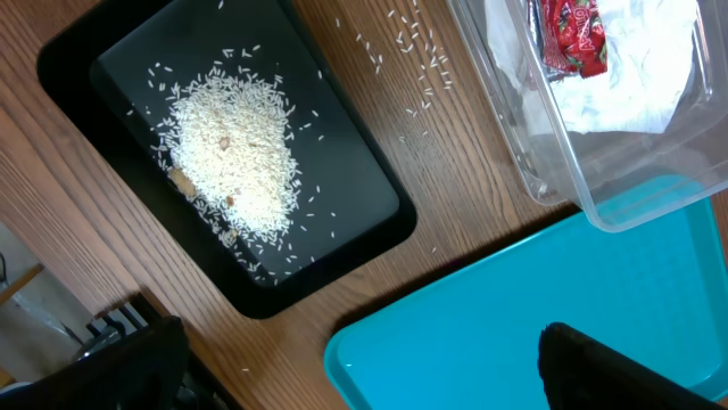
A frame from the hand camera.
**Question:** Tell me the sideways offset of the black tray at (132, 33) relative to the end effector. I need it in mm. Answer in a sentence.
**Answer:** The left/right gap between the gripper fingers and the black tray at (132, 33) measures 187 mm left.

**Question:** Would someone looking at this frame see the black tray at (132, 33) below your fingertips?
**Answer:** No.

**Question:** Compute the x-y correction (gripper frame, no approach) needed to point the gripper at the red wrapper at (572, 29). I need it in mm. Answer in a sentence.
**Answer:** The alignment correction needed for the red wrapper at (572, 29) in the end effector's frame is 153 mm right and 70 mm up.

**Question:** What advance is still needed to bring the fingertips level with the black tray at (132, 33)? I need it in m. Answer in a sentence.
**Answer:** Ignoring sideways offset, the black tray at (132, 33) is ahead of the fingertips along the approach axis by 0.253 m.

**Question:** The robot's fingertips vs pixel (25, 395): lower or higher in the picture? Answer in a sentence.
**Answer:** The robot's fingertips are higher in the picture.

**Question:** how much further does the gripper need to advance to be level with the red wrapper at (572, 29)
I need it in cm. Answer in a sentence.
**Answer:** Measured along the approach axis, the fingertips are short of the red wrapper at (572, 29) by 23.1 cm.

